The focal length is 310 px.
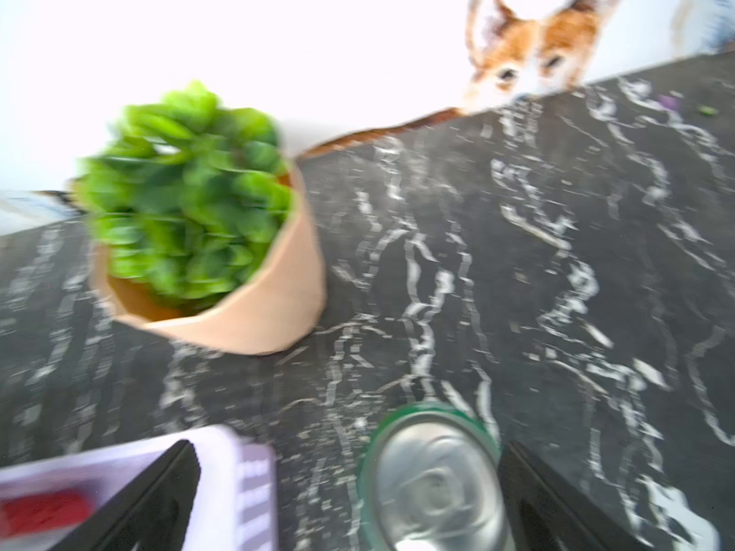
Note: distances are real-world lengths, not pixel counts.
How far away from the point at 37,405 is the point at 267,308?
302 mm

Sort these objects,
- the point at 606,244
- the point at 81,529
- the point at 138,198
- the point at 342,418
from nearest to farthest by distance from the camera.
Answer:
the point at 81,529 < the point at 138,198 < the point at 342,418 < the point at 606,244

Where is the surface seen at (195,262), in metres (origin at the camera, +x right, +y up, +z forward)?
(-0.095, 0.006, 0.164)

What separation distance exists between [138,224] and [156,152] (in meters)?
0.038

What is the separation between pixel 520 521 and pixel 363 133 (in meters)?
0.380

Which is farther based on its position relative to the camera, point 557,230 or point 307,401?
point 557,230

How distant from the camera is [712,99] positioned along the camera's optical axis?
317 millimetres

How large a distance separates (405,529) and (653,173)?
34.5 cm

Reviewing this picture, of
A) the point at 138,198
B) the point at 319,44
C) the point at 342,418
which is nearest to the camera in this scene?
the point at 138,198

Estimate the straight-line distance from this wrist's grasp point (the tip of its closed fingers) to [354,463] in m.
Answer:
0.154

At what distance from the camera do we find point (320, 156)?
0.373 m

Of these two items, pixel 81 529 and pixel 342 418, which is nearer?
pixel 81 529

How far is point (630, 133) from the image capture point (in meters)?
0.315

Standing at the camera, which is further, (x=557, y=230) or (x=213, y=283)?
(x=557, y=230)

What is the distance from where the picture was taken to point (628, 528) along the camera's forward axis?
0.633ft

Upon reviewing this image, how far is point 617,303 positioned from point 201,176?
301 mm

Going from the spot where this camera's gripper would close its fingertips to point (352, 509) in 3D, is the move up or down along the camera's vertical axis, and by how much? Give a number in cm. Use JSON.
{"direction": "down", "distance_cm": 10.2}

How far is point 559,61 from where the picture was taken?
1.159 feet

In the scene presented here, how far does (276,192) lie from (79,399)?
0.302 metres

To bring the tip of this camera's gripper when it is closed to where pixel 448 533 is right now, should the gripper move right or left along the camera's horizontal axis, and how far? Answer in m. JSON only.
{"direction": "right", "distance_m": 0.035}

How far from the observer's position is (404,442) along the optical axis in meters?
0.126

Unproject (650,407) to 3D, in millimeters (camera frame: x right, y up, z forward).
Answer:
(189, -82, 218)

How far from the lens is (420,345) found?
0.257m

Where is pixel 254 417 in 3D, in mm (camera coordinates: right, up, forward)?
(-95, -111, 251)

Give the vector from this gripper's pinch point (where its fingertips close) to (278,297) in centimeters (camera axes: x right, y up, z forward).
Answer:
(-5.0, 3.9, 9.4)

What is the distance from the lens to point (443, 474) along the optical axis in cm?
12.0

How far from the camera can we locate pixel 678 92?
1.077 ft
